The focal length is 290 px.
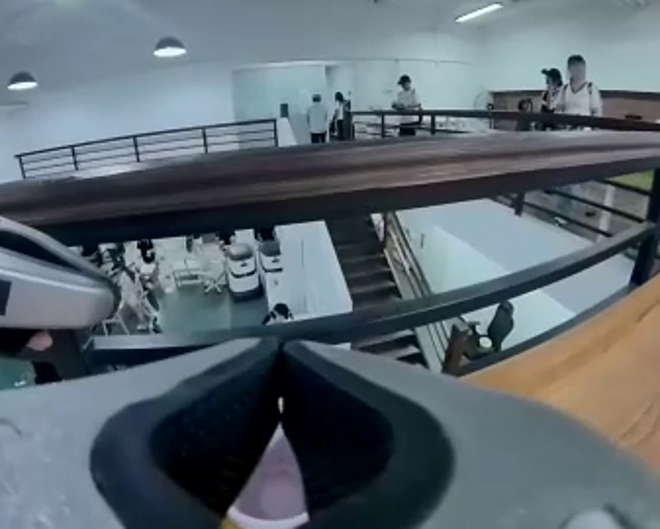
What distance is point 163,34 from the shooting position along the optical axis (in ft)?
11.590

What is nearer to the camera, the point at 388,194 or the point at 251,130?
the point at 388,194

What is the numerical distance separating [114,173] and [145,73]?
219.32 inches

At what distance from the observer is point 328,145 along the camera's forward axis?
0.292 metres

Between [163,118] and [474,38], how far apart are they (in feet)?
22.549

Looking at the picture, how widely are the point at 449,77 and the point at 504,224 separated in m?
4.646

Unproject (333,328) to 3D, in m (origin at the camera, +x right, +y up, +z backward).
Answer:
(0.006, -0.085, -0.407)

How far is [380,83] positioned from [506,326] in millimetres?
4882

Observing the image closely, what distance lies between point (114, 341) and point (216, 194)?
10.49 inches

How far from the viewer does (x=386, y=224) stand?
5260mm

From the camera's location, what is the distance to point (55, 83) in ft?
10.396

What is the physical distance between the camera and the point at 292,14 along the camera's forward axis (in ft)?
13.541

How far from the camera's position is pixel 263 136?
16.757 feet

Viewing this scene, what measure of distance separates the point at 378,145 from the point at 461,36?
24.192 ft

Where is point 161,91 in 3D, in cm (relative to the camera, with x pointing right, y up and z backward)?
(-293.0, 297.6, -405.7)

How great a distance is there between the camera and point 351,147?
29.0 centimetres

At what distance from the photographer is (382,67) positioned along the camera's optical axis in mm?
5168

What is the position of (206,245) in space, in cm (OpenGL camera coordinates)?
(-231.6, 29.6, -530.5)

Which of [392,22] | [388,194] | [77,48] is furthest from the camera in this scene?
[392,22]

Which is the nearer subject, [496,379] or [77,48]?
[496,379]

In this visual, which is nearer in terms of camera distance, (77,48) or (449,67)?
(77,48)

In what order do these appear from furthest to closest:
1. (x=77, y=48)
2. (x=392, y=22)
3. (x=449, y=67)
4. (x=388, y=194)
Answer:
1. (x=449, y=67)
2. (x=392, y=22)
3. (x=77, y=48)
4. (x=388, y=194)

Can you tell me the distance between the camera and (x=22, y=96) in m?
3.011
